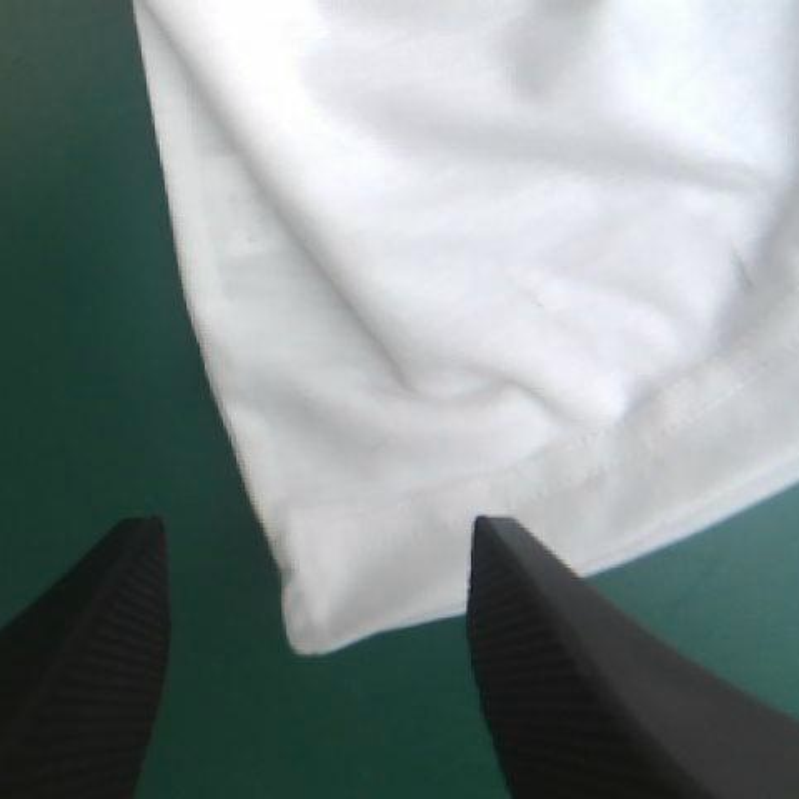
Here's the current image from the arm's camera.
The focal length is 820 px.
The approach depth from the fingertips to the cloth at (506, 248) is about 56 mm.
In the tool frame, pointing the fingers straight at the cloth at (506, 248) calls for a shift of 38 mm right and 37 mm up.
